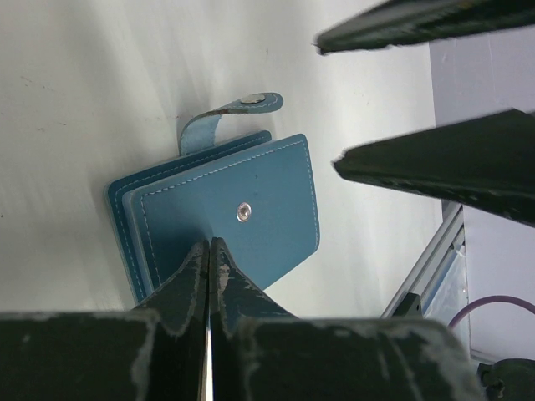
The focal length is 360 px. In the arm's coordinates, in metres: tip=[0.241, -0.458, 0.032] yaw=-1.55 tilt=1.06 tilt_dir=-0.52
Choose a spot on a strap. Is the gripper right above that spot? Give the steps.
Strap: at (258, 104)
Going straight down, the gripper lands at: (173, 240)
Error right in the image ≈ 0.010 m
Error up in the image ≈ 0.056 m
Image right, in the arm's axes = (cos(yaw), sin(yaw)) = (cos(-1.55), sin(-1.55)) = (0.021, -1.000)
Image up, in the arm's axes = (-sin(yaw), cos(yaw)) = (1.000, 0.021)
Move = error right × image right + error up × image up = 0.010 × (0.021, -1.000) + 0.056 × (1.000, 0.021) = (0.056, -0.009) m
Goal = tip + move = (0.241, -0.458) + (0.056, -0.009) = (0.297, -0.467) m
Length of the move = √(0.056² + (-0.009)²) = 0.057 m
Lined up (within 0.02 m)? 0.057 ≥ 0.02, so no
